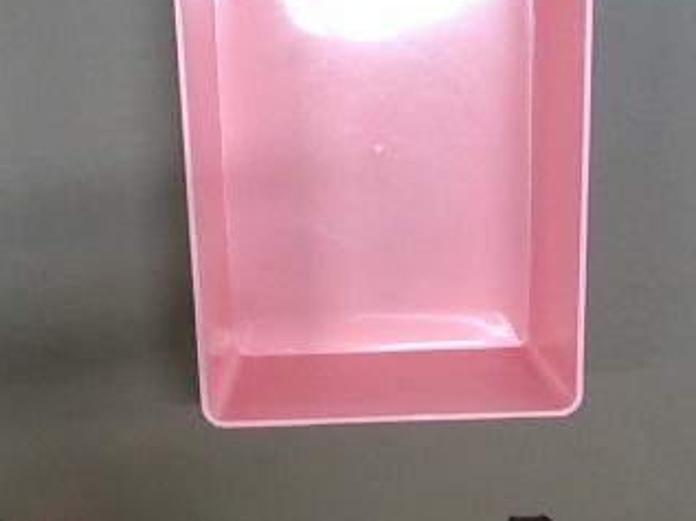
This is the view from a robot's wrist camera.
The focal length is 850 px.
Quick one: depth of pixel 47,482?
approx. 66.7 cm
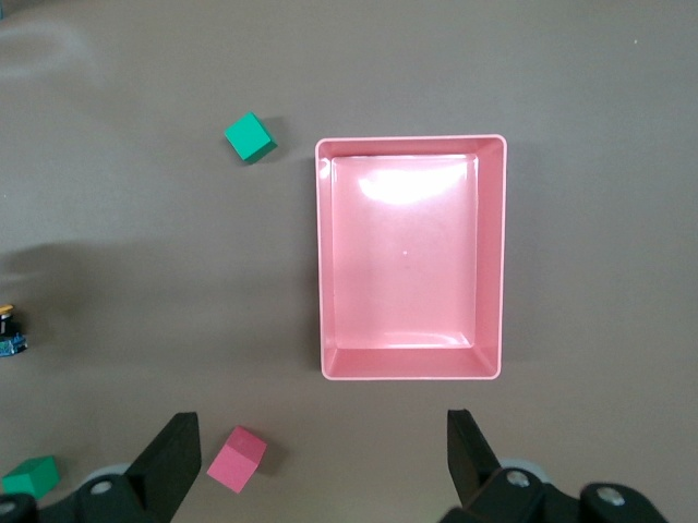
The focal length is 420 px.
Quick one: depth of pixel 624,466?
approx. 67.8 cm
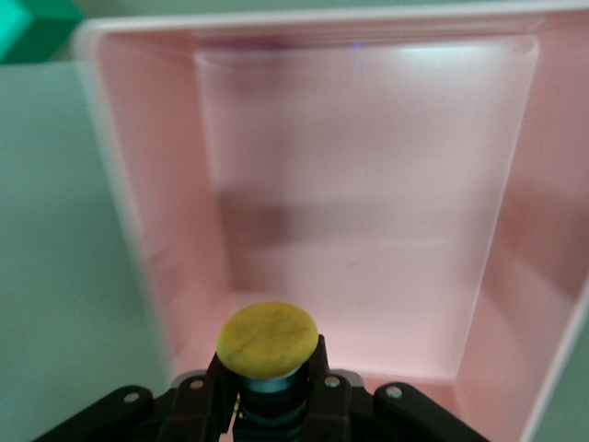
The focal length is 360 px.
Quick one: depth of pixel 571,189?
approx. 18.3 cm
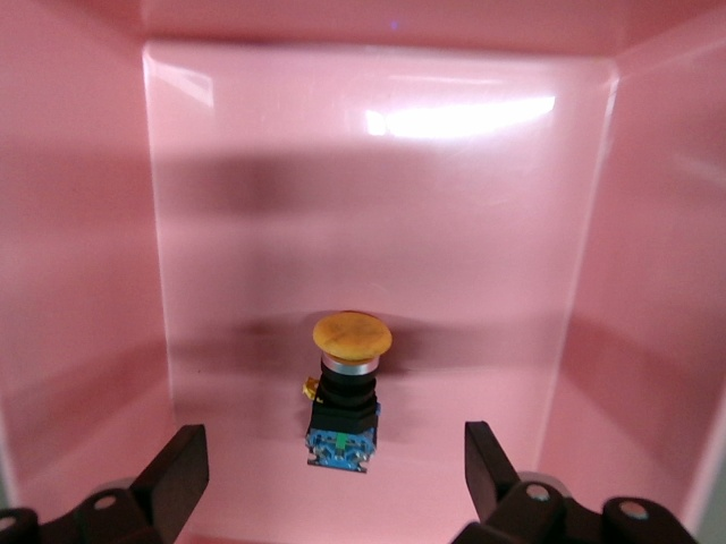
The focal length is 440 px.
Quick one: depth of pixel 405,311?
approx. 23.7 cm
